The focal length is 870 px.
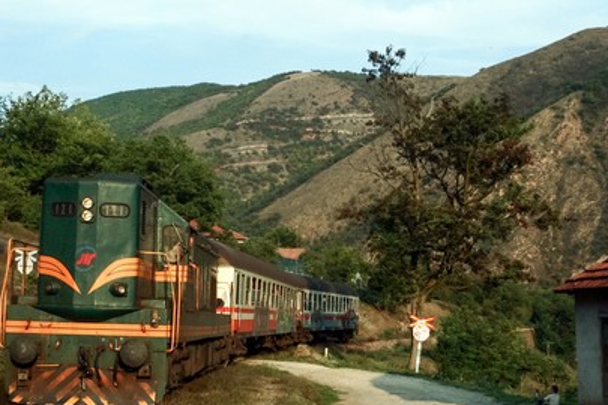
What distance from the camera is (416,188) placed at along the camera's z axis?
3903 centimetres

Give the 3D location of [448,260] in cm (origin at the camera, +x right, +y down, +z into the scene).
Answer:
(647, 260, 3855)

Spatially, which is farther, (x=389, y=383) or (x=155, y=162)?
(x=155, y=162)

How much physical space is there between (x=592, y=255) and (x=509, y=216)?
39504 mm

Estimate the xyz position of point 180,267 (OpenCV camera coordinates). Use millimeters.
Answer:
(-2099, 1126, 14918)

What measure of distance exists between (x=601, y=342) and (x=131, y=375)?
30.3 feet

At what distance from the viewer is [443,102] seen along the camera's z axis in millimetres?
38793

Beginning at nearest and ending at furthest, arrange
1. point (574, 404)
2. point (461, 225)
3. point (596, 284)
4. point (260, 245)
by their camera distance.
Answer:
1. point (596, 284)
2. point (574, 404)
3. point (461, 225)
4. point (260, 245)

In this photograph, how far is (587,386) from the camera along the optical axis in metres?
17.5

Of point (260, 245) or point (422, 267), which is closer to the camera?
point (422, 267)

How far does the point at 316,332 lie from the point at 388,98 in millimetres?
12295

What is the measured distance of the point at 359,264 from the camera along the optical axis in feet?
259

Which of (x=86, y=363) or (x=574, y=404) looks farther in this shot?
(x=574, y=404)

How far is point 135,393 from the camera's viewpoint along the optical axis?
1378 cm

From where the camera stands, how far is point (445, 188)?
3853 centimetres

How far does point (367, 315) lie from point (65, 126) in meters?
27.7

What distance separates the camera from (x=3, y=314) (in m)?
13.9

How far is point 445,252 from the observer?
38.4m

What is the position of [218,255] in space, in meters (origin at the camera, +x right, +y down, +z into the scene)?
(-2.10, 1.33, 21.48)

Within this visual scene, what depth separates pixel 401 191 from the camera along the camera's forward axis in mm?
38524

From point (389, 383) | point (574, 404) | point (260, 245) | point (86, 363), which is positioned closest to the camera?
point (86, 363)

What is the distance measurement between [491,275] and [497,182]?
4263mm

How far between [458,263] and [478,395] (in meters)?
15.2
